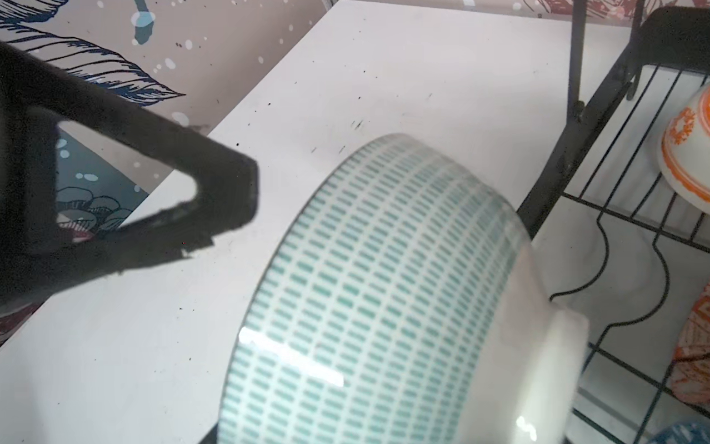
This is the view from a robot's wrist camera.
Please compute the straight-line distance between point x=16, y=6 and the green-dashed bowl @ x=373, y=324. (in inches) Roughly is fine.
23 in
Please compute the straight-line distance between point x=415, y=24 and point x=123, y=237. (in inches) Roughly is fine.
20 in
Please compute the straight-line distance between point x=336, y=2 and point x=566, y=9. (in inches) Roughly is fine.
15 in
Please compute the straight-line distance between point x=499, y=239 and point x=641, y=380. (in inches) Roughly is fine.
9 in
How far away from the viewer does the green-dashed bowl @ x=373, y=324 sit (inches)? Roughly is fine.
3 in
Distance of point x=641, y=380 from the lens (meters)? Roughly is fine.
0.22 m
